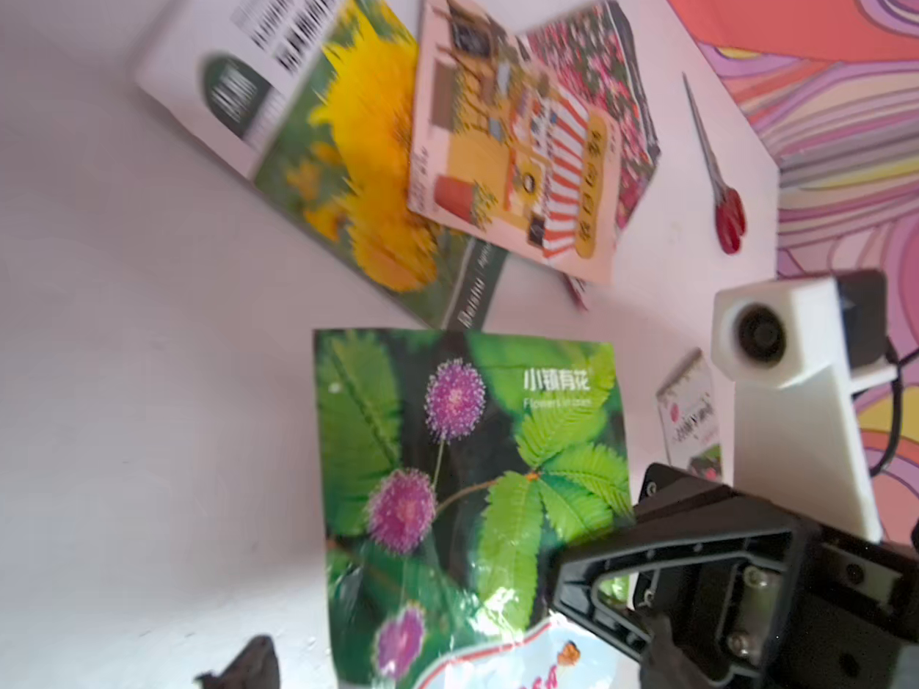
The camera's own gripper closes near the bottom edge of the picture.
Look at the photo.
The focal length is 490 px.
> The sunflower packet seen at (x=277, y=64): nearer than 17 inches to the end effector's fingertips?
yes
